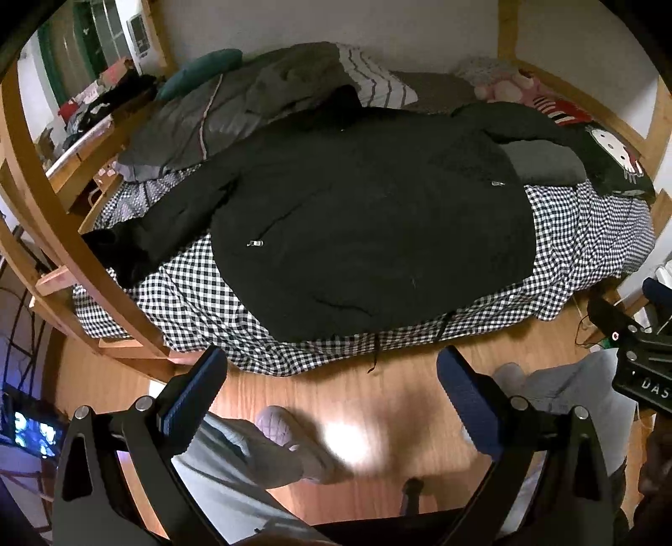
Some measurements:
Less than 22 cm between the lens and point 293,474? no
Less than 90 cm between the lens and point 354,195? yes
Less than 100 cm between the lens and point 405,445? yes
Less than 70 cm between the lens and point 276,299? yes
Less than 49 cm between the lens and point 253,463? yes
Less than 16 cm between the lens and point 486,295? no
